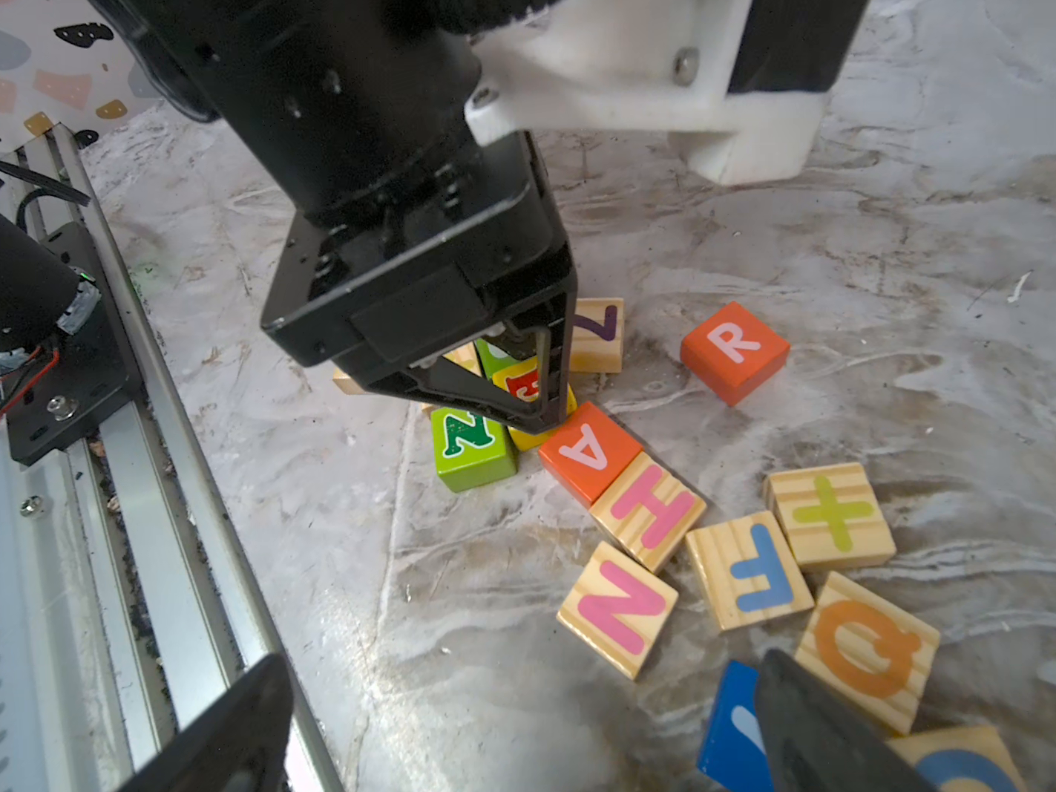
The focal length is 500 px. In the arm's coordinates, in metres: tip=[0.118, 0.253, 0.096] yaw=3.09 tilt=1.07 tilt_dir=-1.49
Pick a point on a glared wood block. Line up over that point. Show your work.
Glared wood block: pixel (646, 510)
Where the gripper would land: (582, 711)
Offset right in the image ≈ 0.027 m
Offset up in the image ≈ 0.055 m
Image right, in the arm's axes = (cos(yaw), sin(yaw)) = (cos(3.09), sin(3.09)) = (-0.999, 0.052)
Image up, in the arm's axes = (-sin(yaw), cos(yaw)) = (-0.052, -0.999)
Move = offset right * image right + offset up * image up = 0.027 * (-0.999, 0.052) + 0.055 * (-0.052, -0.999) = (-0.030, -0.054) m
Goal = tip + move = (0.118, 0.253) + (-0.030, -0.054) = (0.088, 0.199) m
Length of the move = sqrt((-0.030)^2 + (-0.054)^2) = 0.062 m
Lined up to begin with (within 0.02 m)? 0.062 >= 0.02, so no
